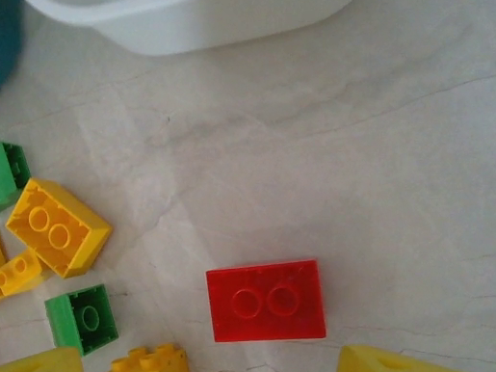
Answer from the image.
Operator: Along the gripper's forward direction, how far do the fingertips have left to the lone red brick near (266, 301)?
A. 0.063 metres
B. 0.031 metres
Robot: A.
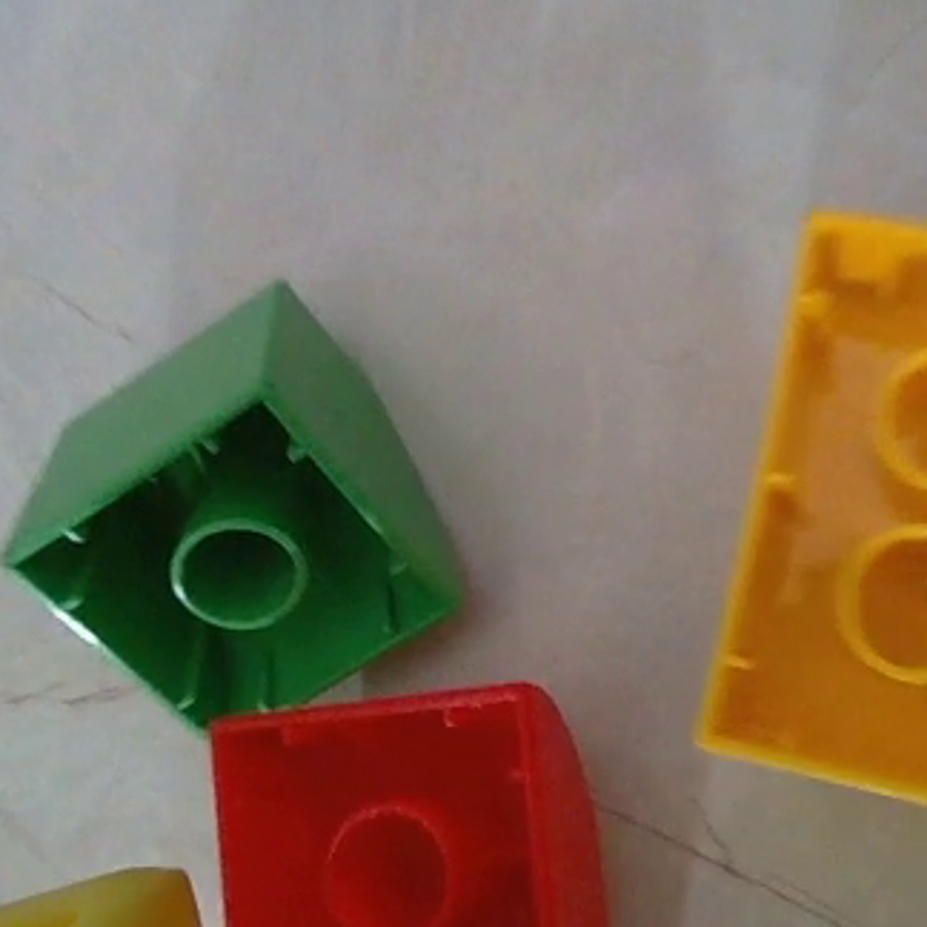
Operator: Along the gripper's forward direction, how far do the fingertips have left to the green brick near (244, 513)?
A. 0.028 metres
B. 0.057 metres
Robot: A.
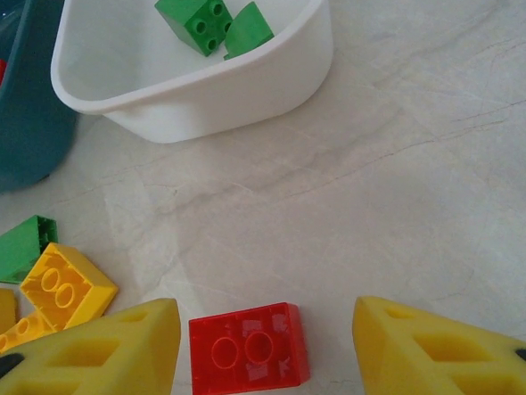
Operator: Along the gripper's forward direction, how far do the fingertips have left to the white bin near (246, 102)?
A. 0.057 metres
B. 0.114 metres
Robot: B.
